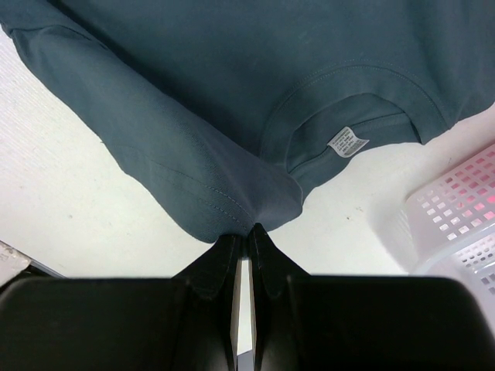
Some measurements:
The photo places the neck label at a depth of 0.27 m.
